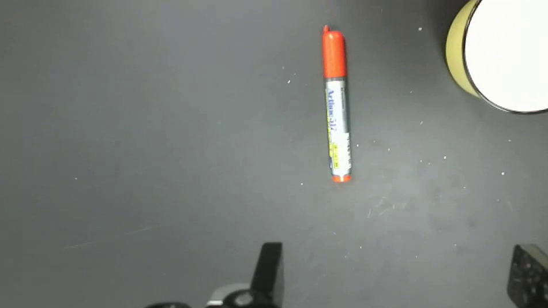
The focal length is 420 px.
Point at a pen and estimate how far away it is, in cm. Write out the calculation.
Location: (337, 109)
Endpoints: (332, 30), (341, 182)
Span in pixels = √((341 - 332)² + (182 - 30)²) = 152 px
Physical span ≈ 13.3 cm
Depth = focal length × physical span / span in pixels = 420 × 13.3 / 152 = 36.8 cm
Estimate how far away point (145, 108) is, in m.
0.402
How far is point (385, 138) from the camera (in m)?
0.398
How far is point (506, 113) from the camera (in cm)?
38.4
